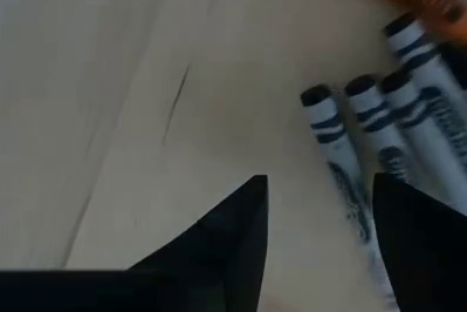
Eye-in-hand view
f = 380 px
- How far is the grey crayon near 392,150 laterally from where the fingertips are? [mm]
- To line the gripper up with the grey crayon near 392,150, it needs to move 20 millimetres right.
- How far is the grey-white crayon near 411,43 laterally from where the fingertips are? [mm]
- To line the gripper up with the grey-white crayon near 411,43, it needs to move 22 millimetres right.
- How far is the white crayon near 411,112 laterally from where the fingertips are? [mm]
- To line the gripper up with the white crayon near 411,112, it needs to move 24 millimetres right.
